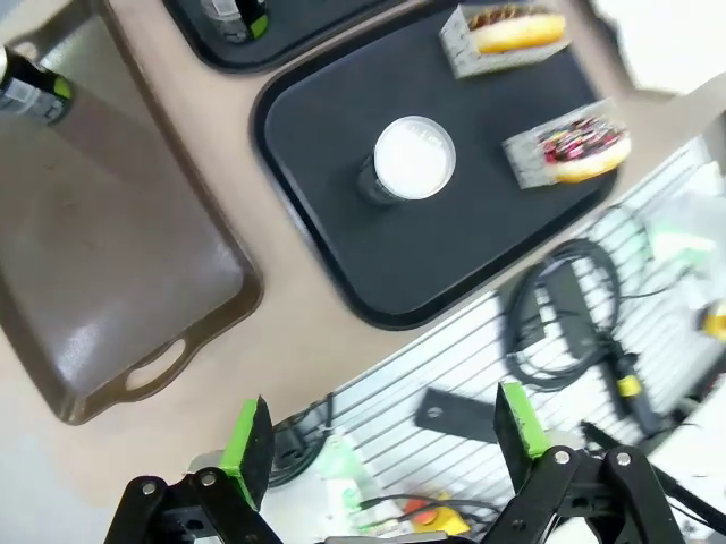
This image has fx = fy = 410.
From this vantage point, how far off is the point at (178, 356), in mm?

About 360 millimetres.

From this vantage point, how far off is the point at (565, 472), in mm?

About 84 millimetres.

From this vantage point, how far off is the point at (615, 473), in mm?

About 81 millimetres.

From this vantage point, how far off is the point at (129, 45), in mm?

About 304 millimetres.

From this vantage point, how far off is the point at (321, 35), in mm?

About 333 millimetres.

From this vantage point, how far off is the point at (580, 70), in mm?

About 375 millimetres.

